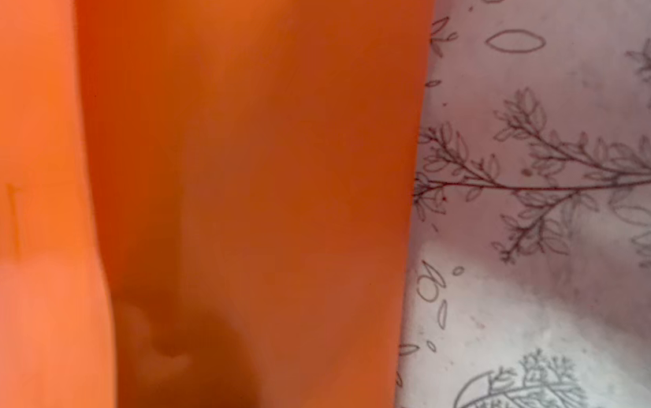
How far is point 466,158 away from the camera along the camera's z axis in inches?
4.94

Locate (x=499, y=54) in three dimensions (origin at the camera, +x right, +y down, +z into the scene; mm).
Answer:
(36, -30, 116)

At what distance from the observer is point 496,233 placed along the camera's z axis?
0.410 feet

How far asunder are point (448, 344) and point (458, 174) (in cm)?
4.0

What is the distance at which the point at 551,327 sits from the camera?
12.3 cm

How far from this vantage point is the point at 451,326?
0.449 ft

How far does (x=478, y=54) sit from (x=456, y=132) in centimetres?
1.7

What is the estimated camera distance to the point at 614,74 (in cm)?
10.5

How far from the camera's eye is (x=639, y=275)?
0.363 feet

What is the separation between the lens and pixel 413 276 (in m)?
0.141

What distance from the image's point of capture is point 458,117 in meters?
0.124

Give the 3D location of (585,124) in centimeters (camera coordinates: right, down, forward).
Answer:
(5.0, -1.5, 11.0)

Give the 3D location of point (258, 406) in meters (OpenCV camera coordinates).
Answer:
(-0.013, 0.035, 0.101)

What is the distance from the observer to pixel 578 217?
114mm
